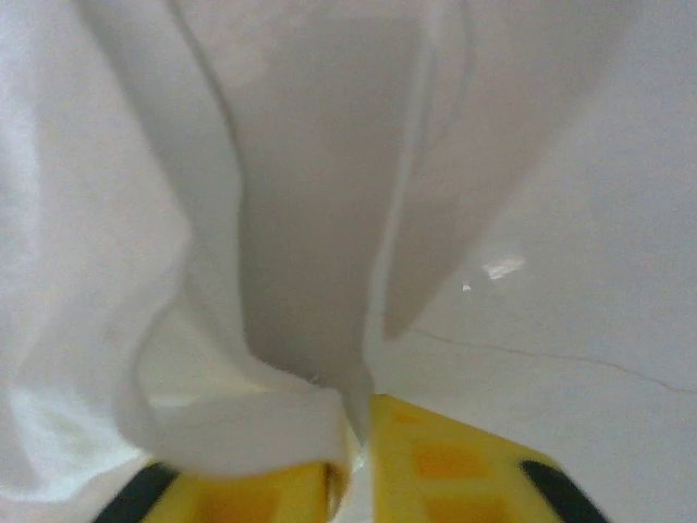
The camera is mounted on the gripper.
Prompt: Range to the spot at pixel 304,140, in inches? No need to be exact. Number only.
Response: 3

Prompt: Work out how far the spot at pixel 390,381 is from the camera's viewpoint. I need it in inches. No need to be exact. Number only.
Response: 4

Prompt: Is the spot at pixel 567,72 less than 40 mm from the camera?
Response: no

